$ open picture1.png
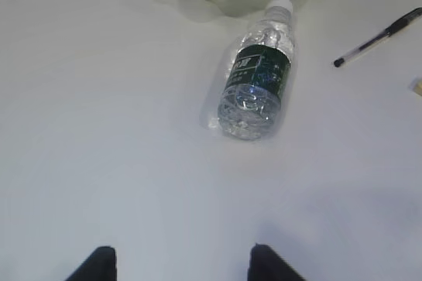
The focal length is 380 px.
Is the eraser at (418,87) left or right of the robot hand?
right
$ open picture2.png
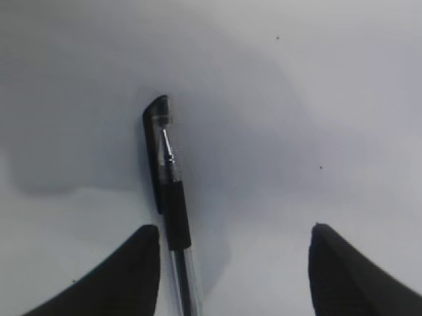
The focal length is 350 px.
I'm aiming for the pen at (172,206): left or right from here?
left
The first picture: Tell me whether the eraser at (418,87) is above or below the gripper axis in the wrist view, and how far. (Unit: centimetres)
up: 0.9 cm
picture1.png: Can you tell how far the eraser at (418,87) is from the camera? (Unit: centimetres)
42.7 cm
